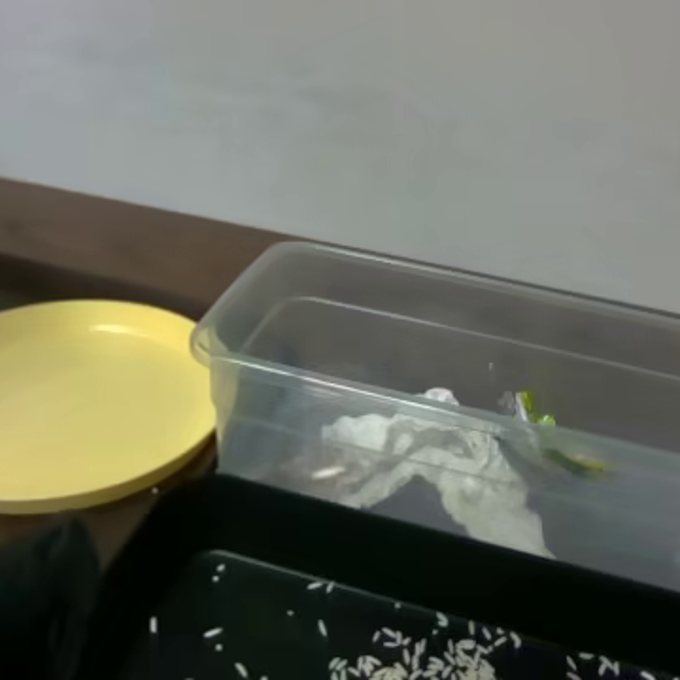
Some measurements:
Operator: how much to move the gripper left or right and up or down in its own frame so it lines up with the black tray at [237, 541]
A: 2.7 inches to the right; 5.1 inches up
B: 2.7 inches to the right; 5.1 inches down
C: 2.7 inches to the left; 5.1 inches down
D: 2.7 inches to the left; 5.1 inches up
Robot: C
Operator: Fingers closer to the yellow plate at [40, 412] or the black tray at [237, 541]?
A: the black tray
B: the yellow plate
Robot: A
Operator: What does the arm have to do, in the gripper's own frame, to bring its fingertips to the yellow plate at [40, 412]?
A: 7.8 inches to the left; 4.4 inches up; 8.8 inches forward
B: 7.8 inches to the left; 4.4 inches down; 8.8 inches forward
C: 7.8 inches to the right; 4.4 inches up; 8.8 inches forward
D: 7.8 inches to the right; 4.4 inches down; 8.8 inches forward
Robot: B
